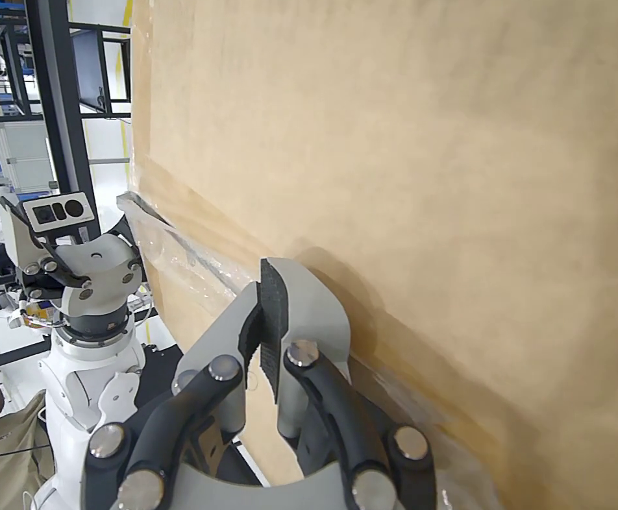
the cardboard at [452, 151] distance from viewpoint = 8.0 centimeters
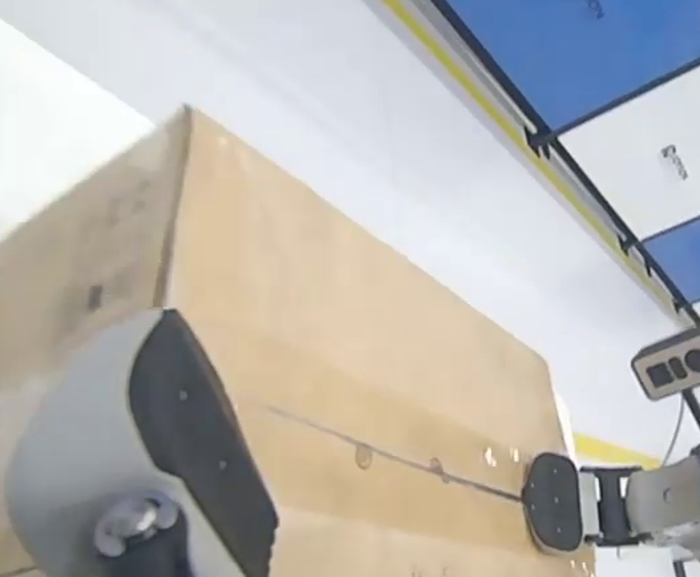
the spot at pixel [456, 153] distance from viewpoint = 242.0 centimeters
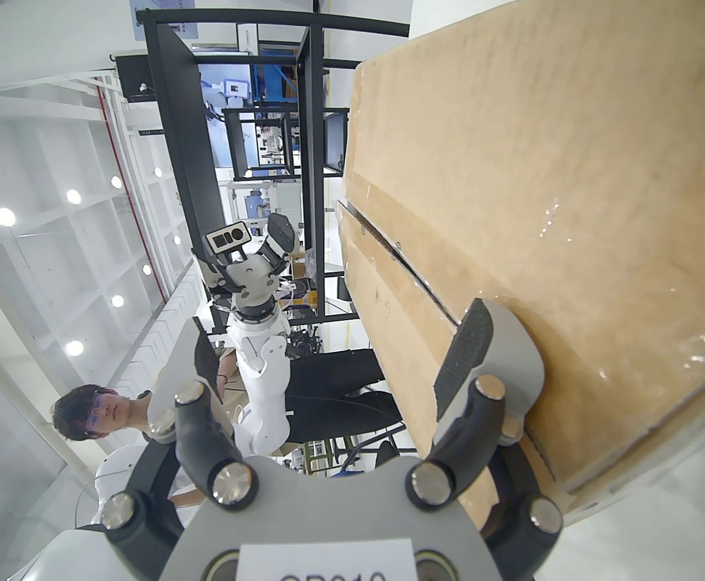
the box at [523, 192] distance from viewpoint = 8.1 centimeters
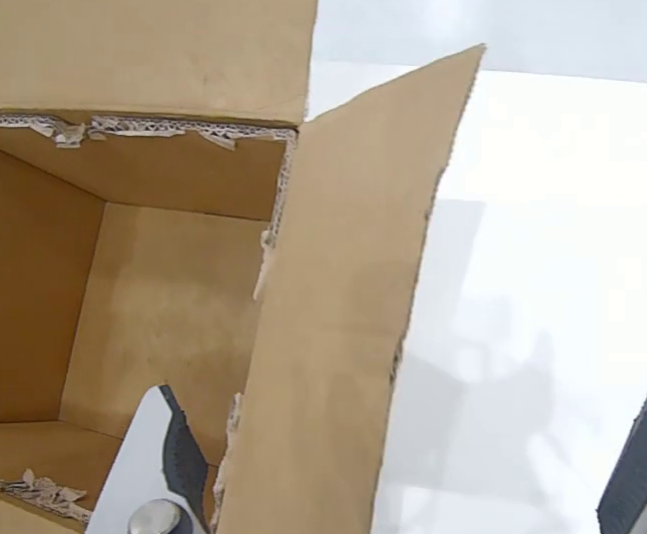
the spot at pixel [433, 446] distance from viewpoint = 34.9 centimeters
